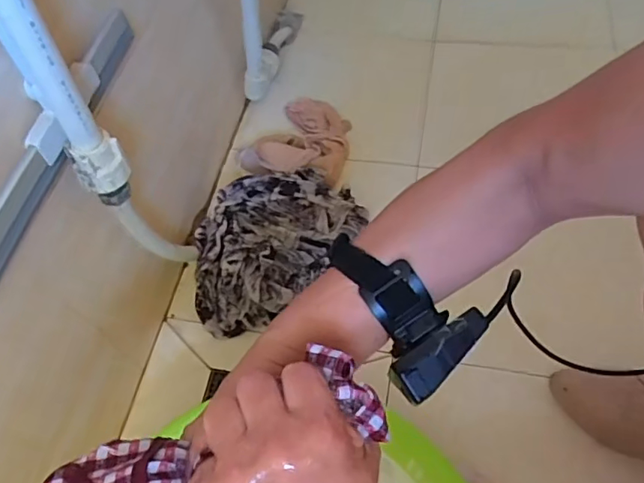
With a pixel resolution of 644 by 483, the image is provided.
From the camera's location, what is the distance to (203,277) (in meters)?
0.684

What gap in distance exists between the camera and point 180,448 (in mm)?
308

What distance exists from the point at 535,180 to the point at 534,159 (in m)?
0.012

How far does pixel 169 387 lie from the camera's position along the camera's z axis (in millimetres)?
669

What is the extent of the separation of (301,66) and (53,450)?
0.807 m

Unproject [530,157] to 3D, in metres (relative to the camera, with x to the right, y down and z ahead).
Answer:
(0.120, -0.048, 0.316)

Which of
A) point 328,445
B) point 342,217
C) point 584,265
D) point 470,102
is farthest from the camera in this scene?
point 470,102

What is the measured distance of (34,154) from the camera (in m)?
0.427

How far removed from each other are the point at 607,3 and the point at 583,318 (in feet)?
2.500

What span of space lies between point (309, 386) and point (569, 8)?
1.104m

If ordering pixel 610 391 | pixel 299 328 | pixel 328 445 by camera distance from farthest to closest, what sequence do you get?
pixel 610 391 → pixel 299 328 → pixel 328 445

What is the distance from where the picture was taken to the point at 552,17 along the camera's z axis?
1.120m

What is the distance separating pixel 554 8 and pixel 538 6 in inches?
1.21

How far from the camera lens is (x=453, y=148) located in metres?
1.185

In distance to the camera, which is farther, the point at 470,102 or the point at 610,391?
the point at 470,102

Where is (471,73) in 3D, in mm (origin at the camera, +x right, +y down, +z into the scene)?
(284, -317, 1038)

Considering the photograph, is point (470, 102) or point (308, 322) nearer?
point (308, 322)

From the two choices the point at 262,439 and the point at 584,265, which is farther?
the point at 584,265

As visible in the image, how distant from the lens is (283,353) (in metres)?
0.336

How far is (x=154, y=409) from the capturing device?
65.3 centimetres

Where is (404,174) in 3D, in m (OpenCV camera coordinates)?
(0.124, -0.101, 0.821)

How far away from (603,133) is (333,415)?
19.8cm

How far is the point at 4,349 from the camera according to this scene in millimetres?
453
